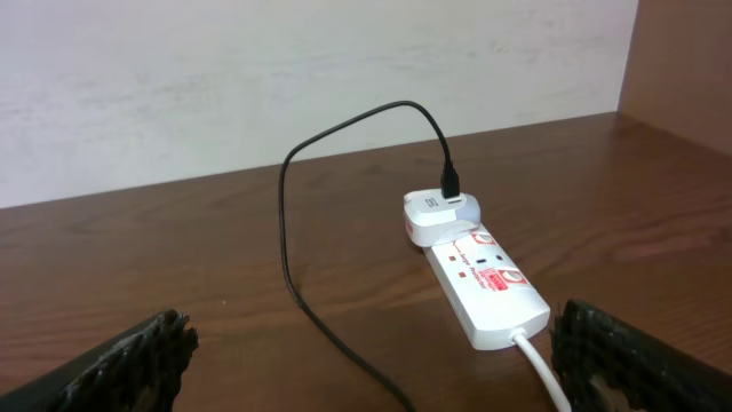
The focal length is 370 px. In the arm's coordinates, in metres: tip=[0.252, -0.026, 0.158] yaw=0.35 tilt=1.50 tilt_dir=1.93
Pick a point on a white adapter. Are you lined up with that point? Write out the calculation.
White adapter: pixel (435, 214)
Spot straight below the gripper: below the picture
Error right in the picture ≈ 0.054 m
Error up in the picture ≈ 0.237 m
Picture right, in the arm's axes = (cos(yaw), sin(yaw)) = (cos(0.35), sin(0.35)) = (0.939, 0.343)
Picture up, in the arm's axes = (-sin(yaw), cos(yaw)) = (-0.343, 0.939)
Move = error right × picture right + error up × picture up = 0.054 × (0.939, 0.343) + 0.237 × (-0.343, 0.939) = (-0.031, 0.241) m
New position = tip + move = (0.252, -0.026) + (-0.031, 0.241) = (0.221, 0.215) m
Distance to move = √((-0.031)² + 0.241²) = 0.243 m
Lined up (within 0.02 m)? 0.243 ≥ 0.02, so no
